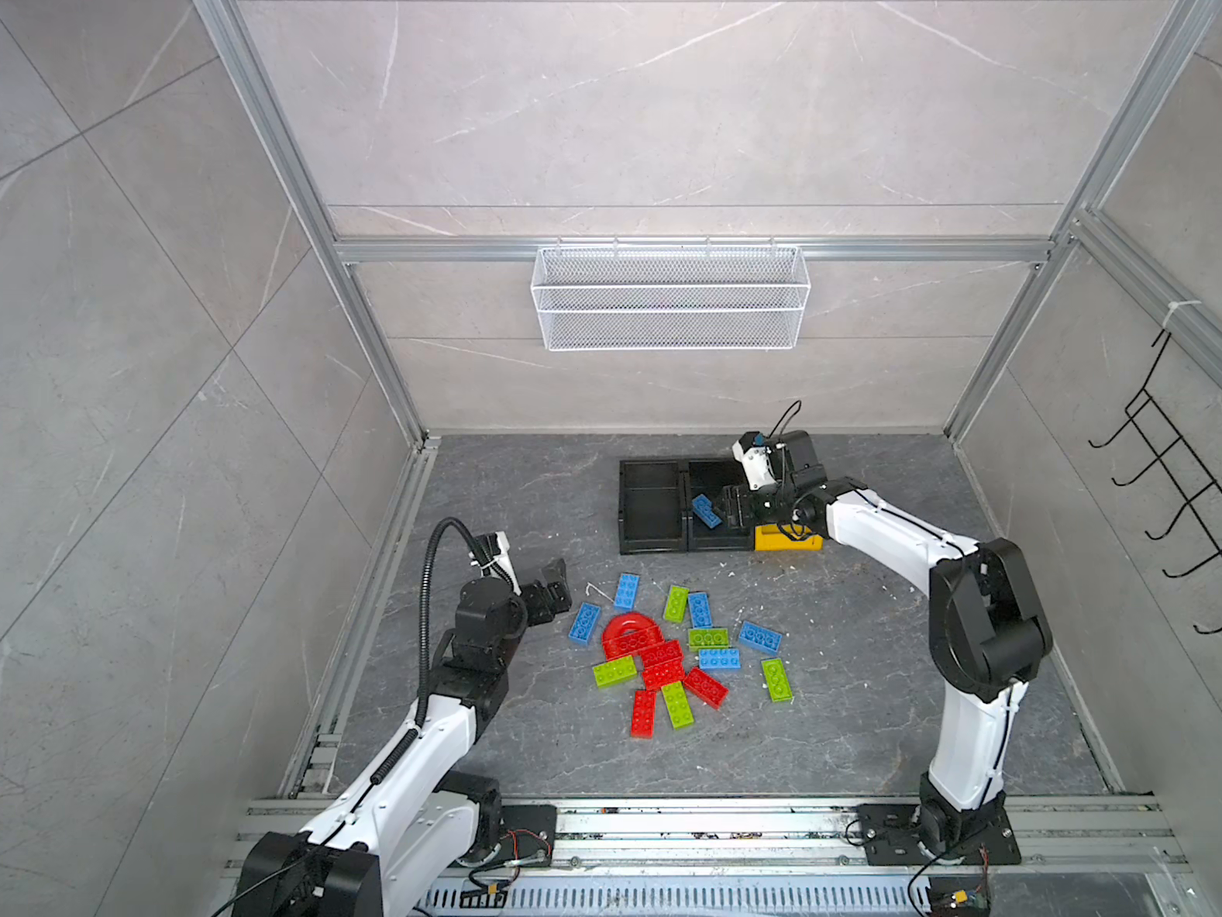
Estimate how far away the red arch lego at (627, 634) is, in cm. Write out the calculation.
Endpoints: (601, 648), (653, 621)
True size ≈ 9.5 cm
Size in pixels = sqrt((653 - 601)^2 + (648 - 621)^2) = 59 px
Focal length ≈ 560 px
Depth = focal length * true size / size in pixels = 560 * 9.5 / 59 = 90.2 cm
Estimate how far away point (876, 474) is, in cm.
116.3
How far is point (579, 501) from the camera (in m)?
1.116
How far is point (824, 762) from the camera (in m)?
0.815
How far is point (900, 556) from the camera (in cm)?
59.7
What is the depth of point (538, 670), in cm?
90.0
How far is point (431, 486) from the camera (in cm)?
114.4
